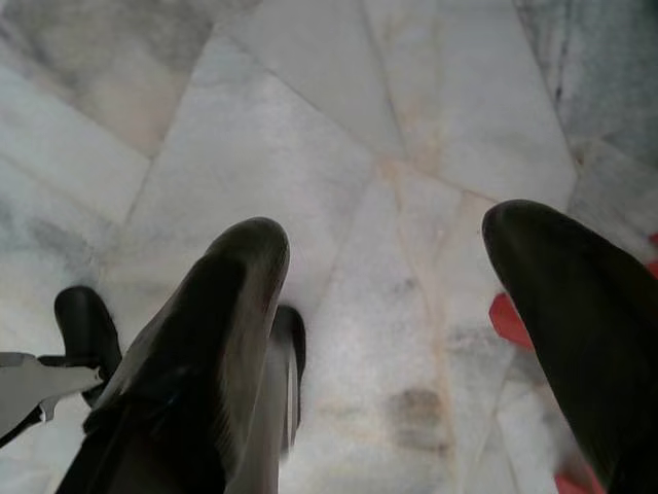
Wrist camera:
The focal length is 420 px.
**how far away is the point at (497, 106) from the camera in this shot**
The point at (497, 106) sits about 66.8 cm away.

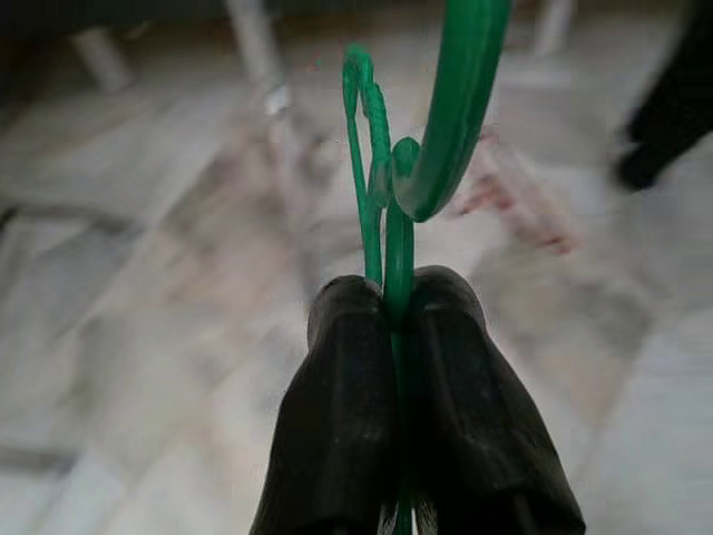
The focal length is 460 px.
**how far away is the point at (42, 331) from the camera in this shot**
The point at (42, 331) sits about 85.9 cm away.

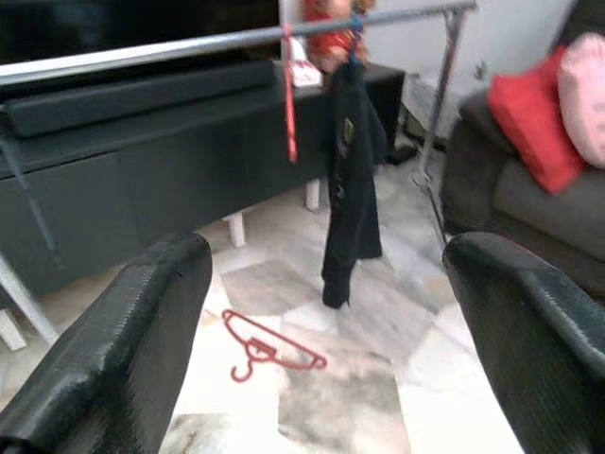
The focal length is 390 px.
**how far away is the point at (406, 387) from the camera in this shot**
The point at (406, 387) sits about 100.7 cm away.

